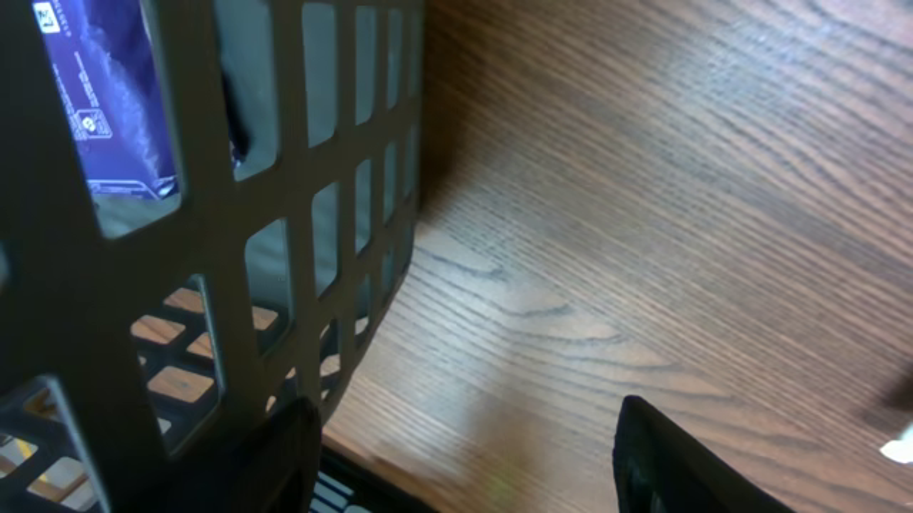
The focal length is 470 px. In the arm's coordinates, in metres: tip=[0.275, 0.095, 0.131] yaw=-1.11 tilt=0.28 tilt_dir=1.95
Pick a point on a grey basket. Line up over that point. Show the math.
Grey basket: at (300, 262)
Where the gripper would land: (540, 209)
Gap right in the image ~ -0.047 m
Gap up in the image ~ 0.020 m (measured parallel to the ground, though from here the point appears below the landing spot)
Image right, in the arm's axes = (cos(yaw), sin(yaw)) = (cos(-1.11), sin(-1.11)) = (0.445, -0.896)
Image up, in the arm's axes = (-sin(yaw), cos(yaw)) = (0.896, 0.445)
Move = gap right * image right + gap up * image up = -0.047 * (0.445, -0.896) + 0.020 * (0.896, 0.445) = (-0.003, 0.051) m
New position = tip + move = (0.275, 0.095) + (-0.003, 0.051) = (0.272, 0.146) m
Distance to move = sqrt((-0.003)**2 + 0.051**2) = 0.051 m
Lined up already (within 0.02 m)? 0.051 >= 0.02, so no
